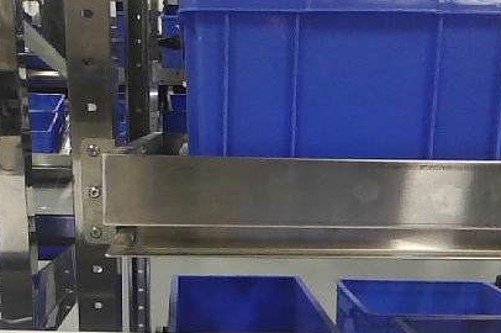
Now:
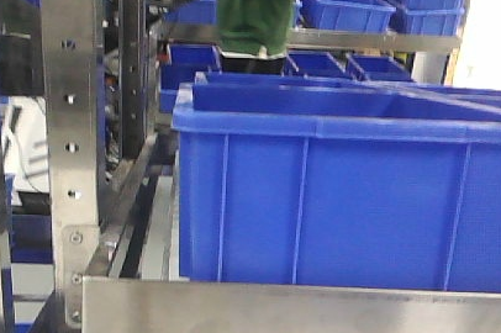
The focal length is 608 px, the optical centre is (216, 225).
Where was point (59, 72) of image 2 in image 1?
out of view
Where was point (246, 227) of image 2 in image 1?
[247, 105]
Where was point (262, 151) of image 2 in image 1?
[258, 31]
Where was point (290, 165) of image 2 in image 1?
[284, 44]
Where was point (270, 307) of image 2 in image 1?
[273, 177]
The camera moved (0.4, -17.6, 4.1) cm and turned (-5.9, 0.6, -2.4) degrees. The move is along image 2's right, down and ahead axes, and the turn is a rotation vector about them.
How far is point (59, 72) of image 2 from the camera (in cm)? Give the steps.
Match in image 1: out of view, so can't triangulate
Depth by eye ≈ 57.2 cm
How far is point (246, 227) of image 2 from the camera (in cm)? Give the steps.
Match in image 1: (247, 105)
Lens distortion: small
With the camera's turn undone = (247, 105) rotated by (5.9, -0.6, 2.4) degrees = (248, 40)
Parallax in y = 40 - 227 = -187 px
Pixels from centre = 40 - 225 = -185 px
Depth = (focal length * move down - pixels from centre * move ahead) / parallax = (608 * (-17.6) - (-185) * 4.1) / (-187) = (-10700.8 - (-758.5)) / (-187) = -9942.3 / (-187) = 53.2 cm
